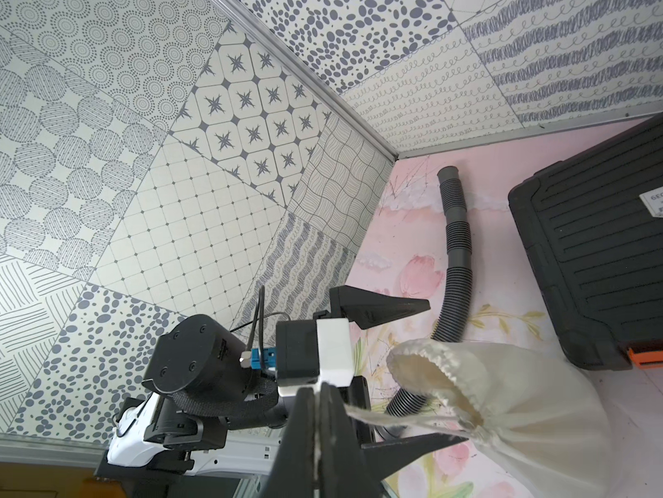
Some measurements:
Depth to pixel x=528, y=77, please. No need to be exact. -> 21in.
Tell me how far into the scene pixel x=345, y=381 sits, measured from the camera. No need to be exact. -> 6in.
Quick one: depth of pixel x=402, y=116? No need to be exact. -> 30in.
